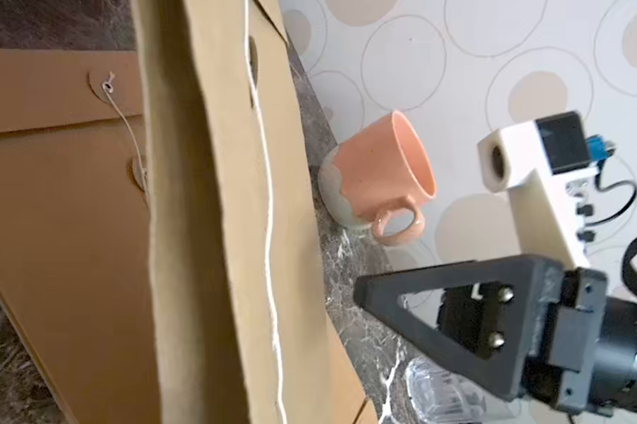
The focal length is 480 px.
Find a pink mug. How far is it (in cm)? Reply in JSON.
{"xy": [378, 182], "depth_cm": 45.2}
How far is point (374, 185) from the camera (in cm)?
45.4
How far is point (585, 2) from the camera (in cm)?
48.9
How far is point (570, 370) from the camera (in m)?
0.220
